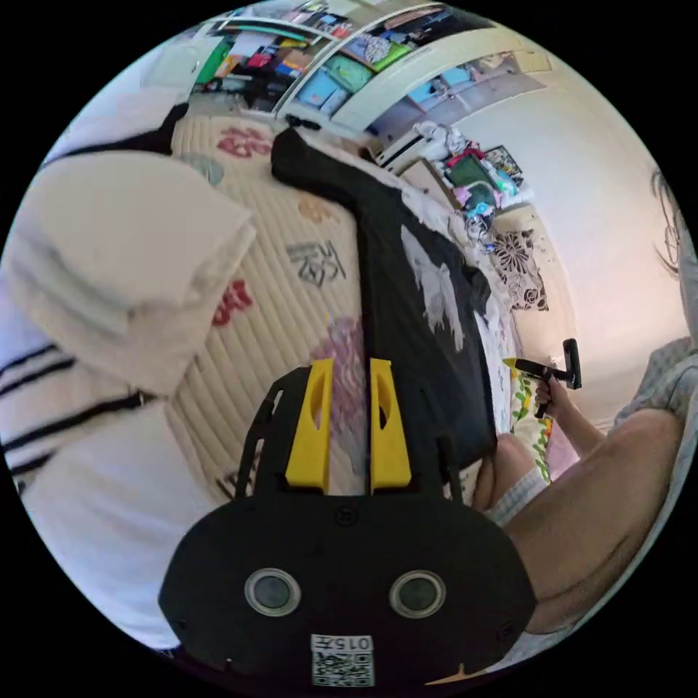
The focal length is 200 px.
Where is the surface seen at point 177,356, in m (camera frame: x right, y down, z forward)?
(-0.120, 0.000, 0.108)

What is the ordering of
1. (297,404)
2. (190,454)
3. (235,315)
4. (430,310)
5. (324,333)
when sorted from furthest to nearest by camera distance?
(430,310) > (324,333) > (235,315) > (190,454) > (297,404)

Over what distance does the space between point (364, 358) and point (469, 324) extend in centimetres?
45.2

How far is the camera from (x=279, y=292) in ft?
0.605

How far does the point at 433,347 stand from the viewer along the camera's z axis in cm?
34.7

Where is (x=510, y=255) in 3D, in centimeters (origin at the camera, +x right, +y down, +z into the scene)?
(111.6, -71.4, 107.5)

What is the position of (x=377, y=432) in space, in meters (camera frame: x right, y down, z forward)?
(0.010, 0.030, 0.076)

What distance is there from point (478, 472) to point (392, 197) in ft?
2.483

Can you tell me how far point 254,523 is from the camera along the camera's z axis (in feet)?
0.134

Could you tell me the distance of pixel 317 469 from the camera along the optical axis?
63mm

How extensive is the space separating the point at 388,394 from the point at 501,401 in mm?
879

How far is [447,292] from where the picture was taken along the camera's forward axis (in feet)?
1.547

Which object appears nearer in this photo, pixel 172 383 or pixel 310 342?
pixel 172 383

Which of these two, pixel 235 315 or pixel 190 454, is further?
pixel 235 315

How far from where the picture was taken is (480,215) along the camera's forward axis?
3.660 ft

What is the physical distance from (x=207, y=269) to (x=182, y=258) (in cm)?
2.3

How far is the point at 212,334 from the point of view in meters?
0.143

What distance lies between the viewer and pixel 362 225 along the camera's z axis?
0.915 feet

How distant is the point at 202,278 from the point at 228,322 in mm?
44

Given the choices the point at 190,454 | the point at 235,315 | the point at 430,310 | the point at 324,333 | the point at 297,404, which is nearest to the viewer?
the point at 297,404

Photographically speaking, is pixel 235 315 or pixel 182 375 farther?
pixel 235 315

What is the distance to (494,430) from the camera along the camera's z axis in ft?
1.602

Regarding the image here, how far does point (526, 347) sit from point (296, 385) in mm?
2073
